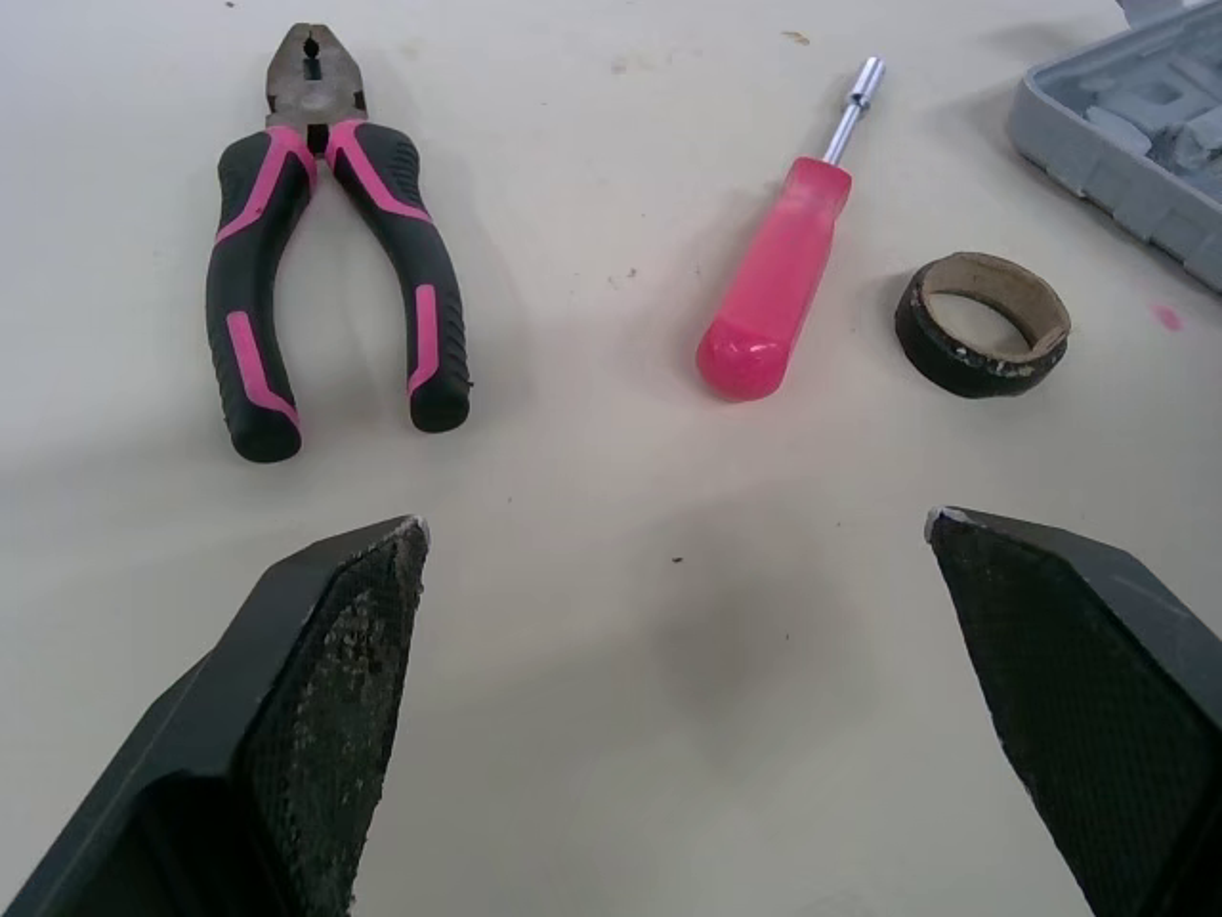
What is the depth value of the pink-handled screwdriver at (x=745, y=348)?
Estimated at 17.3 centimeters.
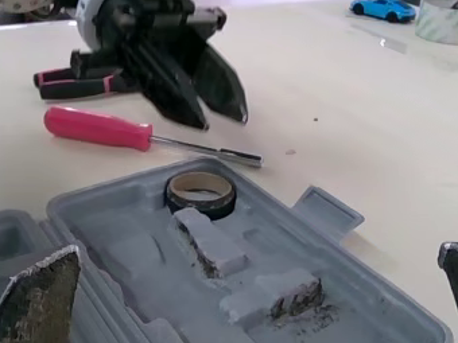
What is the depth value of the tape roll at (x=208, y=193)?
Estimated at 32.6 centimeters.
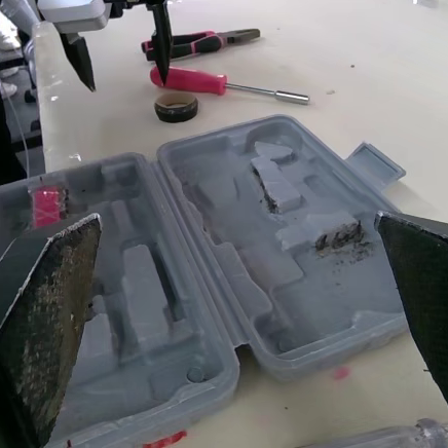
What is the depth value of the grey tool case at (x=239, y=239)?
Estimated at 26.1 centimeters.
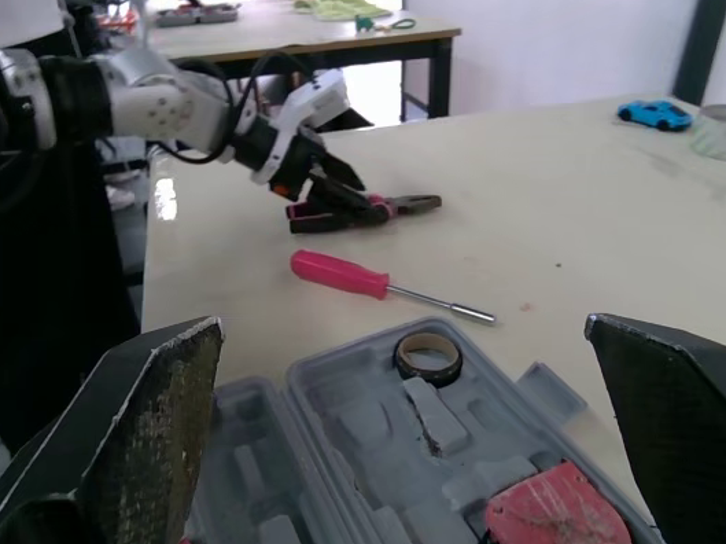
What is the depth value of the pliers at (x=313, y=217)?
Estimated at 50.3 centimeters.
